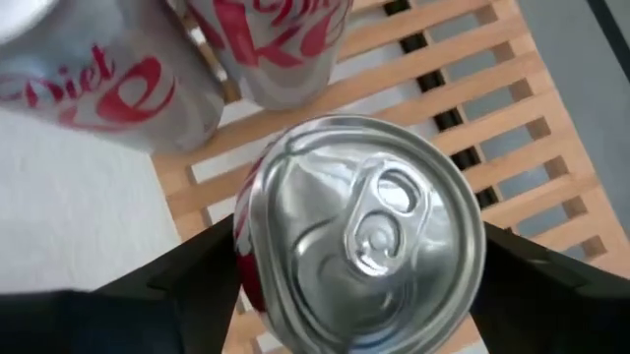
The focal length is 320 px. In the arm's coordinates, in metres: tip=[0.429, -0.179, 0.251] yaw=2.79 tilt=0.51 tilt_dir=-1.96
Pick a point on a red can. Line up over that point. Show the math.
Red can: at (359, 231)
Where the gripper would land: (346, 230)
Error right in the image ≈ -0.001 m
Error up in the image ≈ 0.001 m
Image right, in the arm's axes = (cos(yaw), sin(yaw)) = (cos(2.79), sin(2.79)) = (-0.939, 0.344)
Image up, in the arm's axes = (-sin(yaw), cos(yaw)) = (-0.344, -0.939)
Move = error right × image right + error up × image up = -0.001 × (-0.939, 0.344) + 0.001 × (-0.344, -0.939) = (0.001, -0.001) m
New position = tip + move = (0.429, -0.179) + (0.001, -0.001) = (0.430, -0.180) m
Length of the move = √(0.001² + (-0.001)²) = 0.001 m
Lined up to begin with (within 0.02 m)? 0.001 < 0.02, so yes
